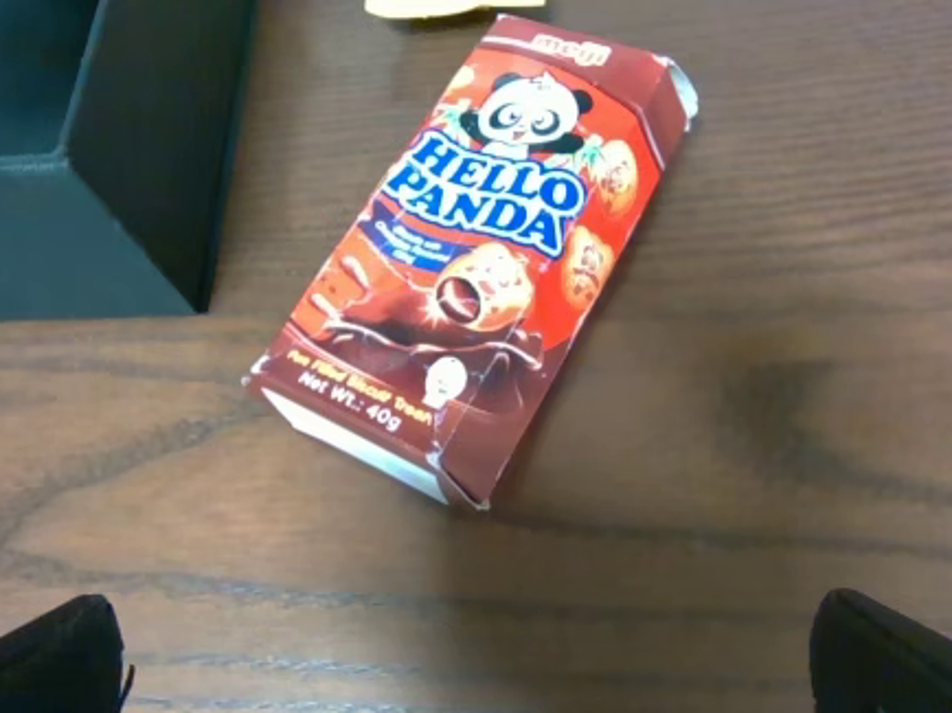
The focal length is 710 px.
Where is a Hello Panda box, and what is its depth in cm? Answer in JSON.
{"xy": [404, 369], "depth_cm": 17.7}
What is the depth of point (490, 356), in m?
0.176
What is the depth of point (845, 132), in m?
0.245
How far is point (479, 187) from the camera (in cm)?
19.6
